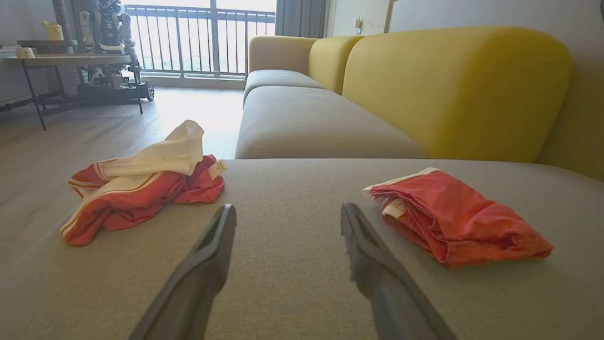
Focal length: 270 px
The distance from the camera to pixel (x=7, y=8) is 219.4 cm.
The difference in camera distance, pixel (x=245, y=24) minus pixel (x=109, y=96), is 124.0 cm.
The depth gap between pixel (x=297, y=173) and the farther pixel (x=568, y=1) is 27.6 cm.
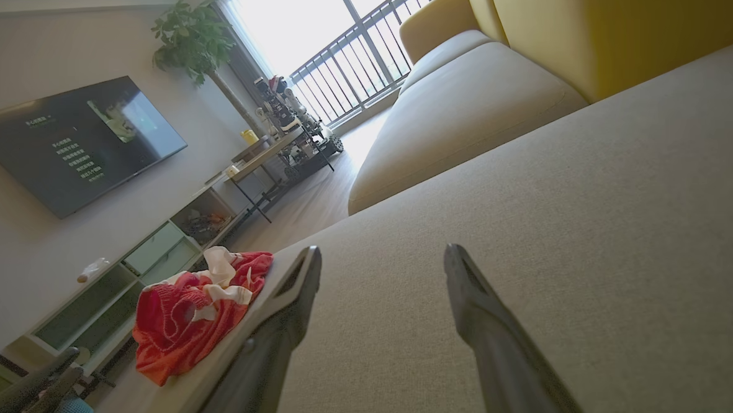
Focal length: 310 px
The distance from the camera to pixel (x=344, y=67) is 408.7 cm.
The difference in camera distance, pixel (x=237, y=16) minus pixel (x=79, y=28), is 127.1 cm.
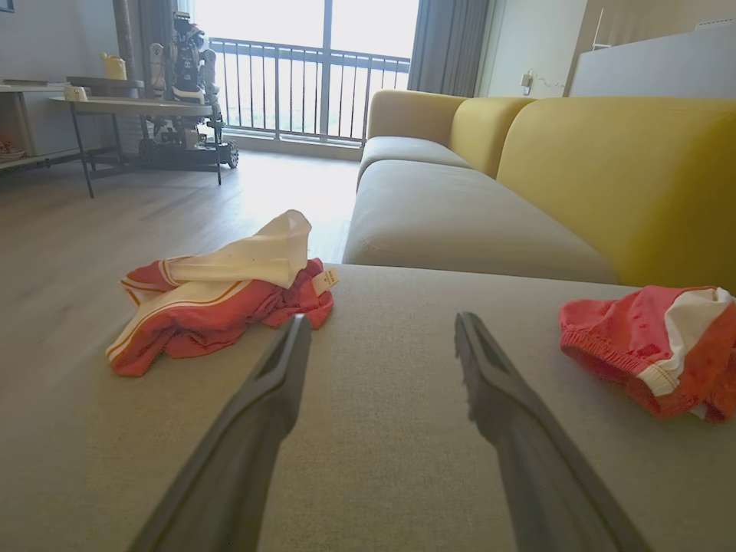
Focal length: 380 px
The distance from the camera to pixel (x=379, y=232) is 80.0 cm.
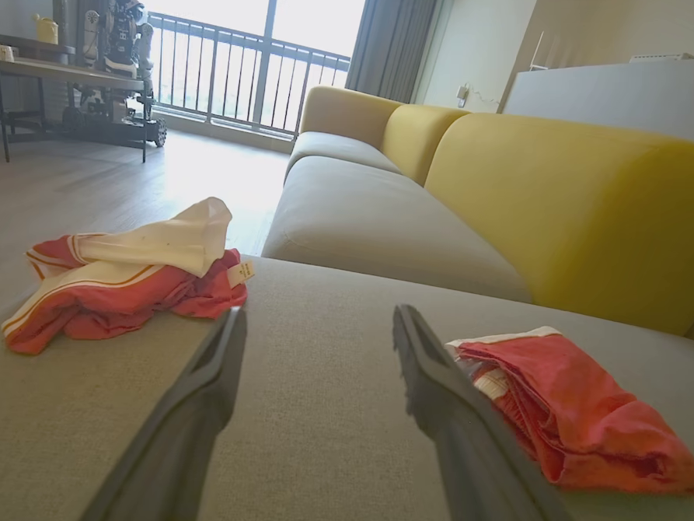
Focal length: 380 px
The distance from the camera to pixel (x=35, y=217) is 132.6 cm.
